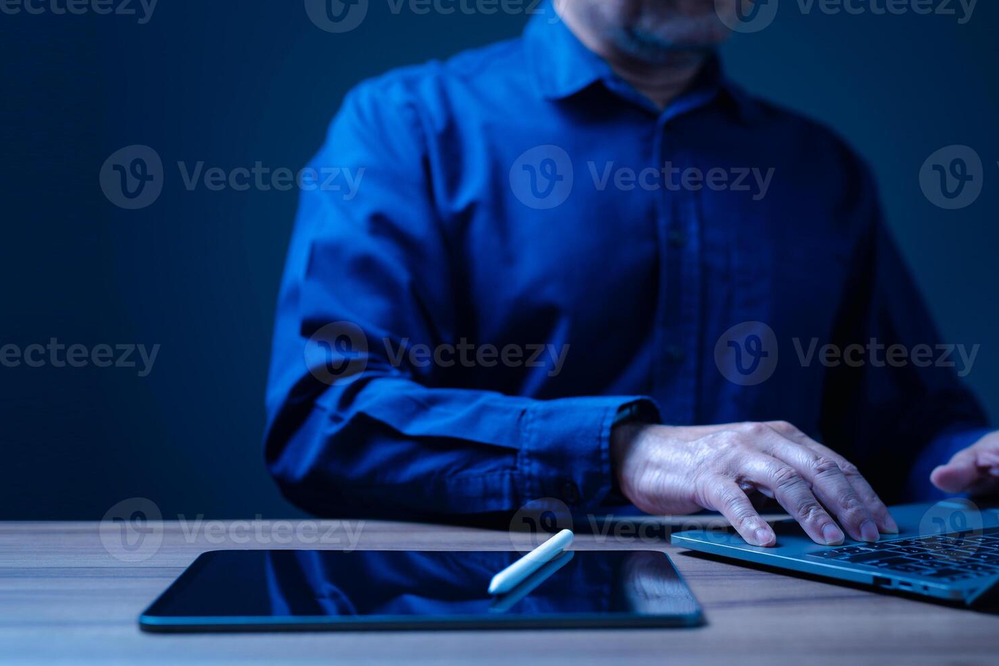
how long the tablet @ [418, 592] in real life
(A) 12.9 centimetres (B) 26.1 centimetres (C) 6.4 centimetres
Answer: (B)
